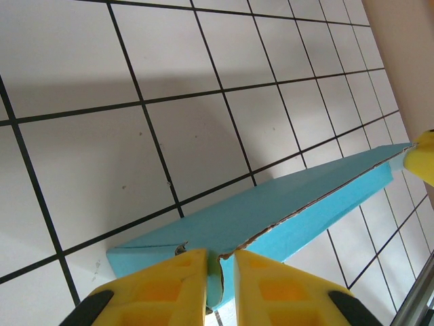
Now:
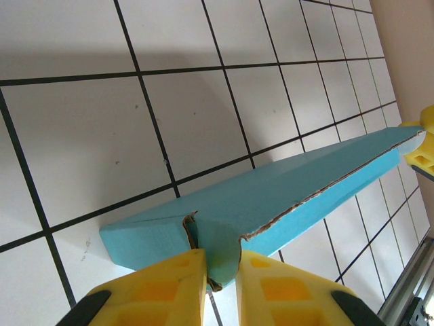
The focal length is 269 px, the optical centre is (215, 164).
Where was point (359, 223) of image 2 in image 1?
[365, 235]
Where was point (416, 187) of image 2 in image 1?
[424, 195]
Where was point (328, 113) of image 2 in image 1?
[328, 127]
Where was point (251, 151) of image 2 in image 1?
[252, 169]
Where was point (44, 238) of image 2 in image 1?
[57, 261]
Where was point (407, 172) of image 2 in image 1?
[414, 182]
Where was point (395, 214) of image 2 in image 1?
[403, 225]
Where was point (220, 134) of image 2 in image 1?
[221, 155]
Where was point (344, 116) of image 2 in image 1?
[345, 129]
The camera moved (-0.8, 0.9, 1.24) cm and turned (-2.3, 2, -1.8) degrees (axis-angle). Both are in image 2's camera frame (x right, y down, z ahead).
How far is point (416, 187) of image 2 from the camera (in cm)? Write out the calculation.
Match in image 1: (424, 195)
Lens distortion: small
With the camera's turn undone = (424, 195) rotated by (2.3, -2, 1.8) degrees = (408, 190)
Parallax in x = 408 − 416 = -8 px, too small to triangulate
Depth ≈ 59.7 cm
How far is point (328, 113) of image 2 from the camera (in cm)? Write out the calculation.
Match in image 1: (328, 127)
Lens distortion: small
With the camera's turn undone = (328, 127) rotated by (2.3, -2, 1.8) degrees = (319, 120)
Parallax in x = 319 − 328 = -9 px, too small to triangulate
Depth ≈ 41.1 cm
